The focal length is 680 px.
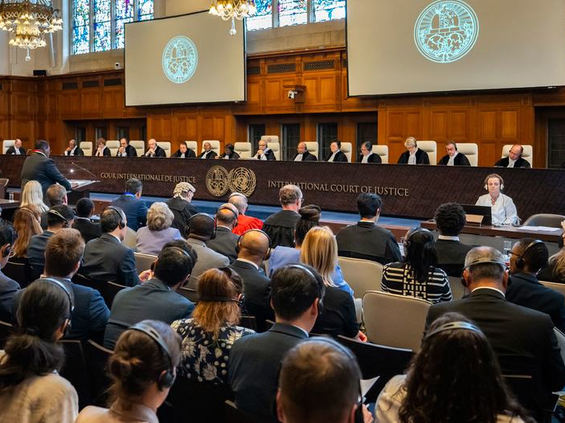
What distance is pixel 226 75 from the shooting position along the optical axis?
574 inches

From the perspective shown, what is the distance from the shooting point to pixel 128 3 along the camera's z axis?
16.9m

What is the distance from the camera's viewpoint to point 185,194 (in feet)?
22.2

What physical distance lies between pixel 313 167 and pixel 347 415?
8689mm

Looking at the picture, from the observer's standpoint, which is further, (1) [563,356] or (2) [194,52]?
(2) [194,52]

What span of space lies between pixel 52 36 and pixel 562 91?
41.3 ft

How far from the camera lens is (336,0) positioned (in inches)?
542

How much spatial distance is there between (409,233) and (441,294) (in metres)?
0.39

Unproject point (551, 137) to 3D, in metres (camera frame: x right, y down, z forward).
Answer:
(4.57, -1.26, 12.12)

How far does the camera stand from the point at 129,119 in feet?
55.3

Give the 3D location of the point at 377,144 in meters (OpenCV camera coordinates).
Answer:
(1.84, -1.32, 13.51)

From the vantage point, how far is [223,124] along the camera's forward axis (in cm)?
1505

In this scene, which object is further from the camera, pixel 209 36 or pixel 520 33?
pixel 209 36

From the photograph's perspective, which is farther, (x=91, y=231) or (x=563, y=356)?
(x=91, y=231)

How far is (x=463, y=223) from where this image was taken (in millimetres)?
4391

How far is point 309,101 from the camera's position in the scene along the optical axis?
13854mm

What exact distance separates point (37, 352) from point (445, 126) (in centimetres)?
1141

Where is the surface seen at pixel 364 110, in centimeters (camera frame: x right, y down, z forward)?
(158, -196, 1340)

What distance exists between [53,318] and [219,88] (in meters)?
13.0

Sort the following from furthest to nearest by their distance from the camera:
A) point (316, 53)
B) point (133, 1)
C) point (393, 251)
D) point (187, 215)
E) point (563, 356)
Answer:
1. point (133, 1)
2. point (316, 53)
3. point (187, 215)
4. point (393, 251)
5. point (563, 356)

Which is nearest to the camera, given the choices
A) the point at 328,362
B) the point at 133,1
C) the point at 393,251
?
the point at 328,362

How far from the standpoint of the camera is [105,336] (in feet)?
9.73

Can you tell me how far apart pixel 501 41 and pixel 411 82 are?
66.1 inches
